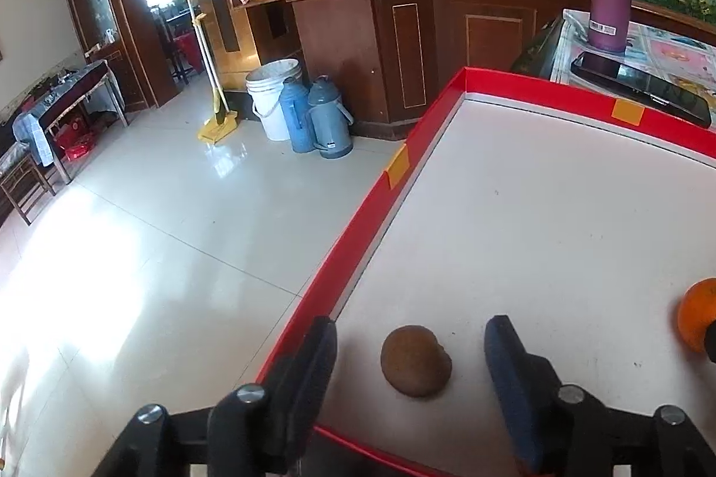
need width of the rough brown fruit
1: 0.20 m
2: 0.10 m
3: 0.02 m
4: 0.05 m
3
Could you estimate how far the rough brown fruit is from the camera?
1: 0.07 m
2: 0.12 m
2
